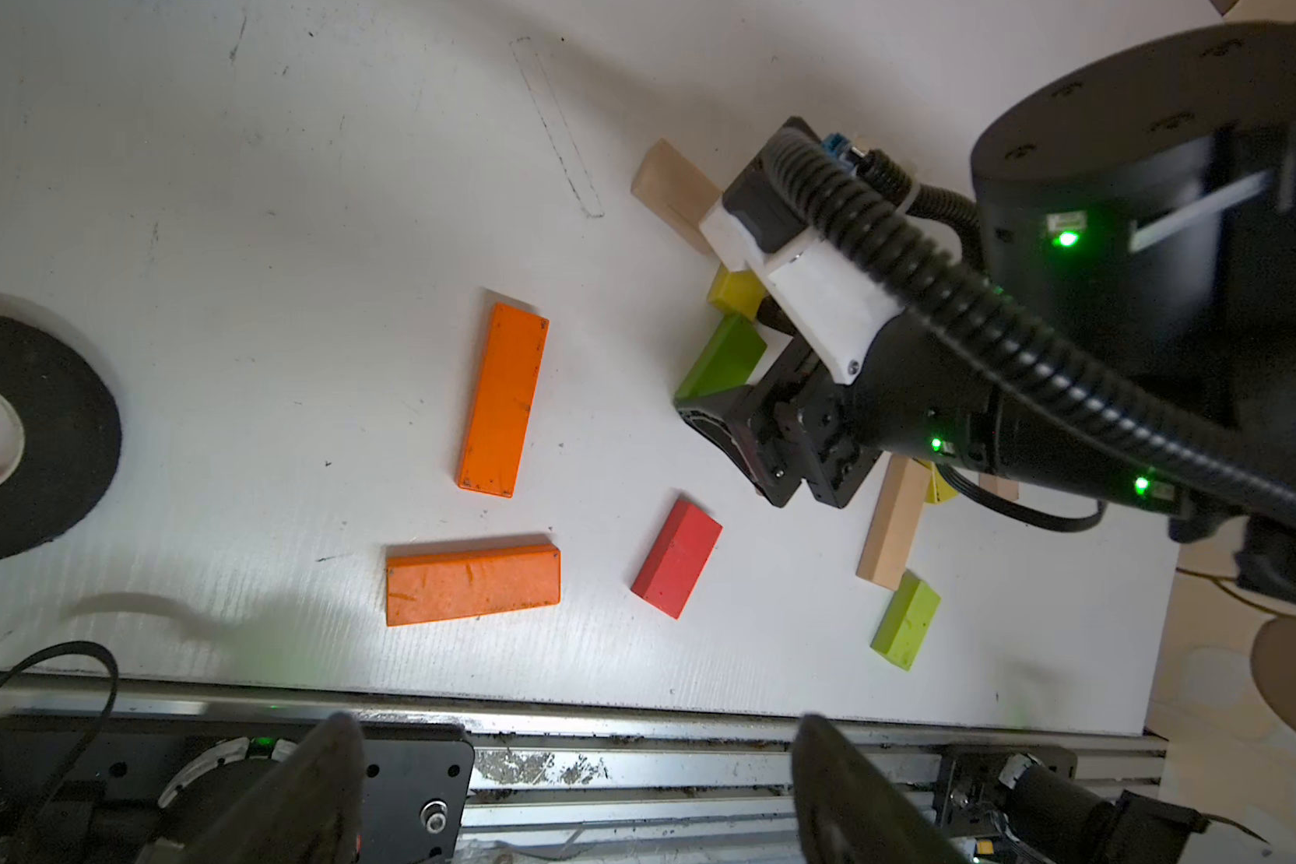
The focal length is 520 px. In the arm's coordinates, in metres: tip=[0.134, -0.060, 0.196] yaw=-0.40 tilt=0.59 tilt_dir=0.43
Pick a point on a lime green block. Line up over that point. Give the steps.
Lime green block: at (916, 599)
Spot straight below the gripper: (426, 536)
Offset right in the picture ≈ 0.349 m
Offset up in the picture ≈ -0.071 m
Picture right, in the arm's axes = (cos(yaw), sin(yaw)) = (cos(-0.40), sin(-0.40)) = (0.921, -0.389)
Picture up, in the arm's axes = (-sin(yaw), cos(yaw)) = (0.389, 0.921)
Move = offset right · picture right + offset up · picture up = 0.349 · (0.921, -0.389) + (-0.071) · (0.389, 0.921) = (0.294, -0.201) m
New position = tip + move = (0.134, -0.060) + (0.294, -0.201) = (0.428, -0.261) m
Distance to move = √(0.294² + (-0.201)²) = 0.356 m
Already lined up (within 0.02 m)? 0.356 ≥ 0.02, so no
